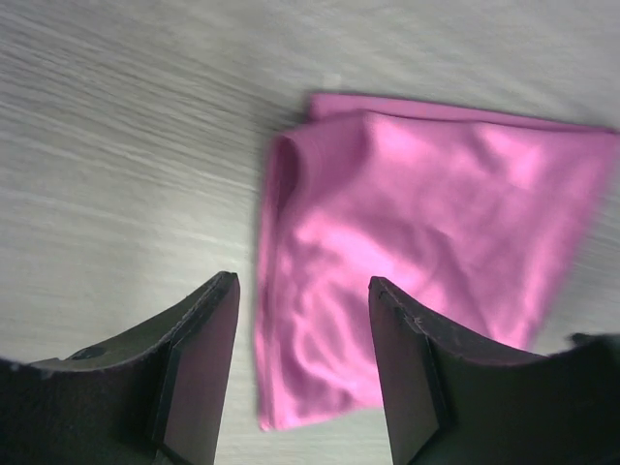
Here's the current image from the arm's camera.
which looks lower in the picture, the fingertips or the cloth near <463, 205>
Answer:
the fingertips
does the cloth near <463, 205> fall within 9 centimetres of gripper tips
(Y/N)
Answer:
N
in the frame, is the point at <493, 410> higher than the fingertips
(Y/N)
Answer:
N
